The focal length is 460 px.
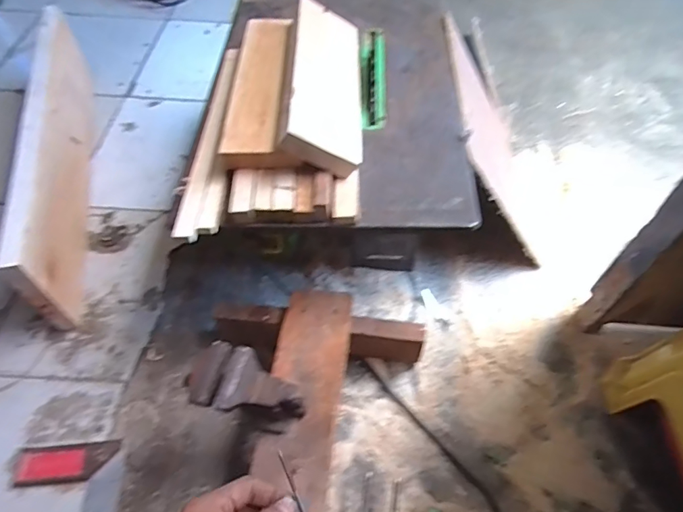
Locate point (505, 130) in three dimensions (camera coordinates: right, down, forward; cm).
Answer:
(32.6, -24.8, 89.5)

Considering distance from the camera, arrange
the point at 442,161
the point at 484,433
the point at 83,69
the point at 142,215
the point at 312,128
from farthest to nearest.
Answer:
the point at 83,69
the point at 142,215
the point at 484,433
the point at 442,161
the point at 312,128

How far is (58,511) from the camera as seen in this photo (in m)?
0.550

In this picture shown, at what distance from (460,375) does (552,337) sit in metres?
0.154

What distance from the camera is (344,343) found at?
0.555 meters

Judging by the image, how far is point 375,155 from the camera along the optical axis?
21.42 inches

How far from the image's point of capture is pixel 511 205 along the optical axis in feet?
2.584

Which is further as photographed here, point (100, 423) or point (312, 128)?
point (100, 423)

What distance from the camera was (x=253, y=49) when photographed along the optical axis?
581mm

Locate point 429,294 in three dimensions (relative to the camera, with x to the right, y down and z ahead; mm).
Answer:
(136, 58, 701)

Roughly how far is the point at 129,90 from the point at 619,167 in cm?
99.2

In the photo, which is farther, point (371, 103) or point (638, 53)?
point (638, 53)

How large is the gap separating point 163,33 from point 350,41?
67.9 centimetres

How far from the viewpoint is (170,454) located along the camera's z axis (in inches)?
23.30

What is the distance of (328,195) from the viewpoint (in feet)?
1.619

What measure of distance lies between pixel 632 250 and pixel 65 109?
2.953ft

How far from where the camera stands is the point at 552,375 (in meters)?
0.630

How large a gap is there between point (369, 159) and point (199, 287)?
13.74 inches

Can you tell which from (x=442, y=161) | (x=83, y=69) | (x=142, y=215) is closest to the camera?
(x=442, y=161)

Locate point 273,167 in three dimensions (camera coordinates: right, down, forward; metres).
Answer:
(-0.072, -0.097, 0.507)

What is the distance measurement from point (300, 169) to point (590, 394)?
1.591ft

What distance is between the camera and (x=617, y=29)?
1.120 meters

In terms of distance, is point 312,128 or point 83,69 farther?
point 83,69
